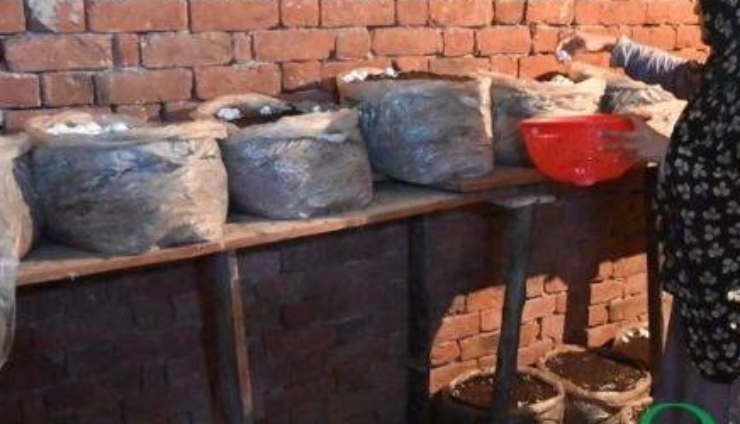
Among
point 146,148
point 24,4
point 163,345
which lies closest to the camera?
point 146,148

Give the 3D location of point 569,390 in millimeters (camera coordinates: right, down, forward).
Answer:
(809, 727, 3198)

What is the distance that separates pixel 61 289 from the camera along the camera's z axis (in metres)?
2.53

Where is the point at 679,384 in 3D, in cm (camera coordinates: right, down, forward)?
(99, 55, 250)

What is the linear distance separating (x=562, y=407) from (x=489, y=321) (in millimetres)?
474

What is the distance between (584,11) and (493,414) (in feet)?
5.47

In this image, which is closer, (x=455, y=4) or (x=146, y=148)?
(x=146, y=148)

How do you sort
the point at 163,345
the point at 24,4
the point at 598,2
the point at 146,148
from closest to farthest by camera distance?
the point at 146,148 → the point at 24,4 → the point at 163,345 → the point at 598,2

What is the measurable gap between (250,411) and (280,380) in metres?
0.66

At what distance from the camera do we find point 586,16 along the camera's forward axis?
329cm

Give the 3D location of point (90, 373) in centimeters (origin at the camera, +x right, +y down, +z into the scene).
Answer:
(-88, 52, 265)

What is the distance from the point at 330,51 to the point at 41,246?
1190 millimetres

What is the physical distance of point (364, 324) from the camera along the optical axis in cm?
310

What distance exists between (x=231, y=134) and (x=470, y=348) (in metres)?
1.65

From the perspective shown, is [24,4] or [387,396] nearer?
[24,4]

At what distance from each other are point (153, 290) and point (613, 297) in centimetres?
216

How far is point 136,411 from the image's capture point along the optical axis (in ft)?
9.03

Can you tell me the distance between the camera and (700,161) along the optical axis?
2.12m

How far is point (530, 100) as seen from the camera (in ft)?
8.28

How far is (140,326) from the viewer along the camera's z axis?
2.70m

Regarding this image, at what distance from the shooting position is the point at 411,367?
3.23m

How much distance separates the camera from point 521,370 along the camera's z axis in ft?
11.1

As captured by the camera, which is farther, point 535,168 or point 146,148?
point 535,168
